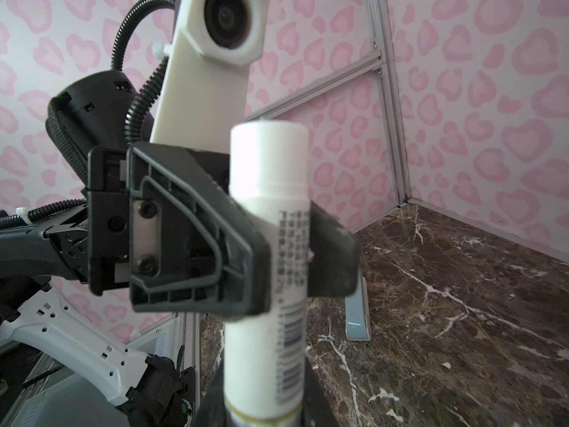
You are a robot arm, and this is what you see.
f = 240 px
The distance between the camera and the spot at [528, 41] comes out to four hundred twenty-two millimetres.
Along the camera's viewing axis, the spot at [97, 41] is four hundred sixty-one millimetres out.
In this image, the depth of the spot at [460, 198] is roughly six hundred fifty-four millimetres.
Of the two, the spot at [439, 262] and the spot at [528, 412], the one nearest the camera is the spot at [528, 412].
The spot at [528, 412] and the spot at [97, 41] sit about nine hundred two millimetres from each other.
Going straight from the spot at [439, 262] to the spot at [460, 198] covers two hundred one millimetres.
